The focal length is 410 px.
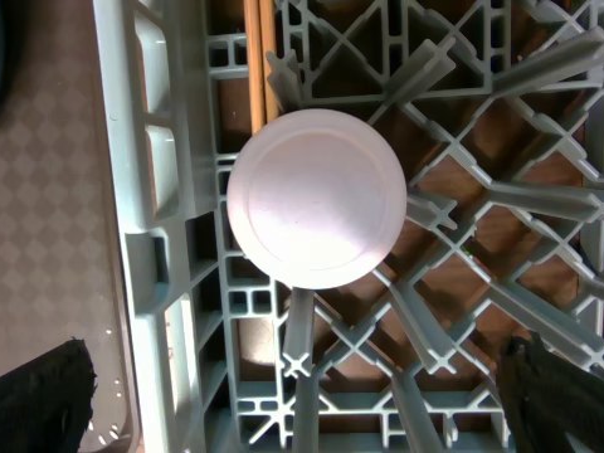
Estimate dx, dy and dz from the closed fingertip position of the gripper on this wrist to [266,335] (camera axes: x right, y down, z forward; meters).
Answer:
(-0.018, 0.031, 0.152)

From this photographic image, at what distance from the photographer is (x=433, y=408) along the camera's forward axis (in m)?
0.233

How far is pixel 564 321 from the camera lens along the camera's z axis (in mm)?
166

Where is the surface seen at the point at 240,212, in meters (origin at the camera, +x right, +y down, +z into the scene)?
(-0.019, -0.005, 0.129)

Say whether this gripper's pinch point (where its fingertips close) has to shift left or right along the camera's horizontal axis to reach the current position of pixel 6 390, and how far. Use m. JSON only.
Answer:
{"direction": "left", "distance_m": 0.047}

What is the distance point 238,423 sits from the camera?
9.43 inches

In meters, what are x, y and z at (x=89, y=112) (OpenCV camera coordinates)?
(-0.123, -0.066, 0.230)

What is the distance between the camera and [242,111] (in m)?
0.226

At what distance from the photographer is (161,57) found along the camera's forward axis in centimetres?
16.6

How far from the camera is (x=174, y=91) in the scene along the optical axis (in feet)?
0.561

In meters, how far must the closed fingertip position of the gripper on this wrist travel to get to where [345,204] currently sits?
0.054

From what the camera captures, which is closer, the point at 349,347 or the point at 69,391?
the point at 69,391

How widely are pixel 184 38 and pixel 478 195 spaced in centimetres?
17.2

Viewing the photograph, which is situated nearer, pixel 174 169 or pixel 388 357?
pixel 174 169

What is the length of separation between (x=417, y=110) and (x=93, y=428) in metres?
0.278

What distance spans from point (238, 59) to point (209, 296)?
0.426ft

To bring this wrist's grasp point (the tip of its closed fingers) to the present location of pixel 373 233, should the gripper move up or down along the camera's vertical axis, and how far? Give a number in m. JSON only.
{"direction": "up", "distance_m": 0.032}

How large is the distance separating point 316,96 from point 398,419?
190 millimetres

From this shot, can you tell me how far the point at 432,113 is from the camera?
0.219 metres

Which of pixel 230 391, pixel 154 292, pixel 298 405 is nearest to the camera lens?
pixel 154 292

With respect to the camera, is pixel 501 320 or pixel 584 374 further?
pixel 501 320

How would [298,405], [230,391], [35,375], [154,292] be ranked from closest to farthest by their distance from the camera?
[35,375] → [154,292] → [298,405] → [230,391]

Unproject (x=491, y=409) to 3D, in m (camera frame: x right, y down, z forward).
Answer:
(0.106, 0.103, 0.232)

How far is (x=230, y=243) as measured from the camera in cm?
23.0

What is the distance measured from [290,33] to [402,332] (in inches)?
6.99

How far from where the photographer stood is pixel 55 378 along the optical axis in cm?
7.7

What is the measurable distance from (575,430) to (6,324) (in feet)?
0.978
